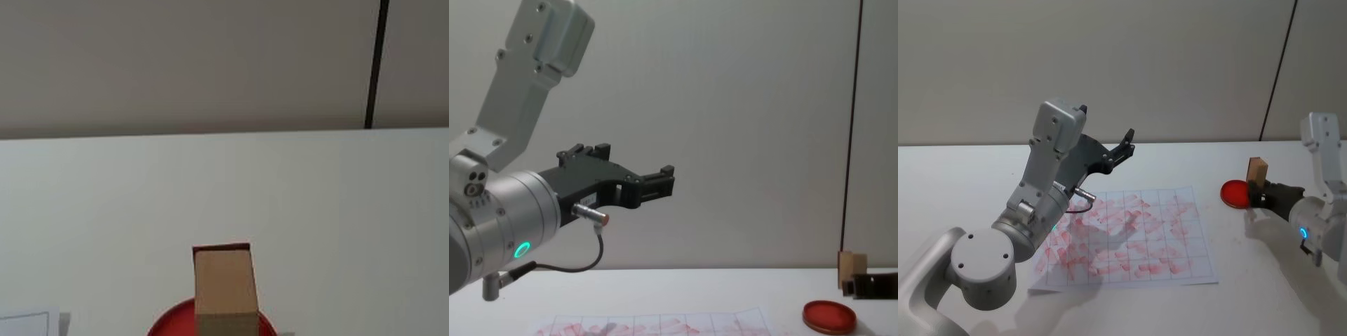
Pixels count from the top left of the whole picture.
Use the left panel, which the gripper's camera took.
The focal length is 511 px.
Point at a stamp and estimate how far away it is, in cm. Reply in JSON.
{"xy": [225, 329], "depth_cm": 15.6}
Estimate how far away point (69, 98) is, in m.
0.346
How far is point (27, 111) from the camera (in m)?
0.357
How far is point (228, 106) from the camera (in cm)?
34.0
